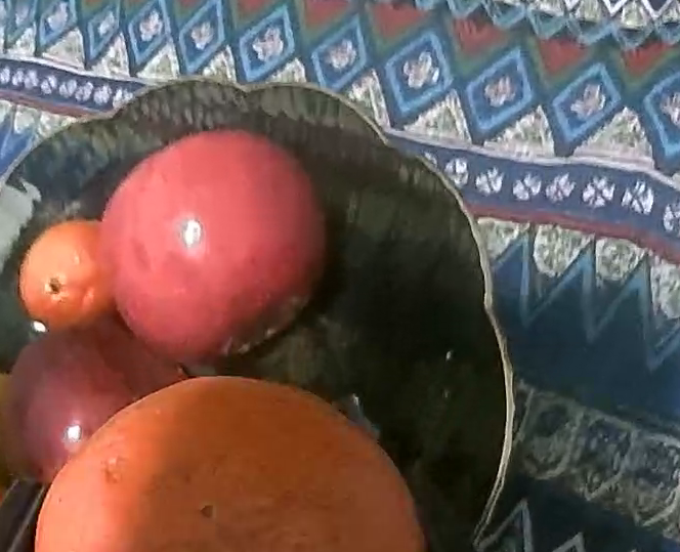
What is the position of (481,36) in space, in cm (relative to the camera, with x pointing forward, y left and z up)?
(24.3, -6.1, 9.8)

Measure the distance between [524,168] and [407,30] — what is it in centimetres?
8.3

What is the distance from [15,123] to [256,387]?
0.291m

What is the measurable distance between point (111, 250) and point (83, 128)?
0.265 ft

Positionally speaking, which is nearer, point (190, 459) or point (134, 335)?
point (190, 459)

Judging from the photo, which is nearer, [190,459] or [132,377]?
[190,459]

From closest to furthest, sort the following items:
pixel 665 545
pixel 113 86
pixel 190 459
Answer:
pixel 190 459 → pixel 665 545 → pixel 113 86

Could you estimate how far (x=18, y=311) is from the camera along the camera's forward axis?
0.258m

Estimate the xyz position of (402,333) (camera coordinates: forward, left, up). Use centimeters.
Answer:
(19.3, -1.9, -1.7)

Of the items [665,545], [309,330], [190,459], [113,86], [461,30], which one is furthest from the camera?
[113,86]

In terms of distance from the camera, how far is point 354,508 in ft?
0.275

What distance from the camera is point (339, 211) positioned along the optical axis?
197 millimetres

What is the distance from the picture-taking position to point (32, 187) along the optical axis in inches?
9.87

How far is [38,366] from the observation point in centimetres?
16.7

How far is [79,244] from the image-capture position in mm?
216

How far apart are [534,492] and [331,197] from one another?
10.6cm

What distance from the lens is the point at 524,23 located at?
23.8cm

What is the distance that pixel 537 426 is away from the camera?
0.170m

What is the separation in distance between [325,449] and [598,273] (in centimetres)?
12.8

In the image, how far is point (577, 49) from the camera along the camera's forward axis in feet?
0.744

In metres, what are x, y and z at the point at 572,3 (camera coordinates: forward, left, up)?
(0.233, -0.100, 0.112)

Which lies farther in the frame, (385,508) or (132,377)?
(132,377)

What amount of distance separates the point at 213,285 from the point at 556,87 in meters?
0.149
